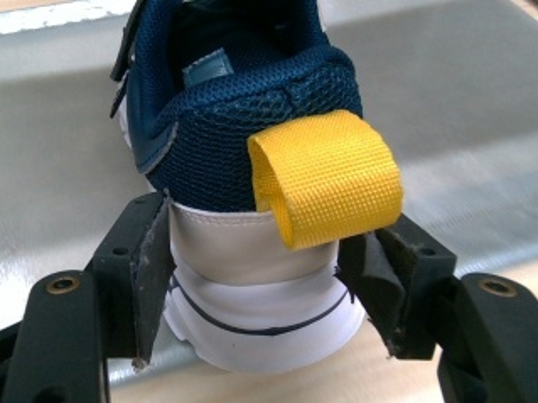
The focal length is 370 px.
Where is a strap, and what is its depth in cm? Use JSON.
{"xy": [326, 172], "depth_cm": 7.4}
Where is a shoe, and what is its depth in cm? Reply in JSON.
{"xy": [240, 107], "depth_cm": 8.1}
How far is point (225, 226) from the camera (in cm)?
9.3
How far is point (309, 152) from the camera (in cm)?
7.6
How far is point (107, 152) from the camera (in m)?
0.200
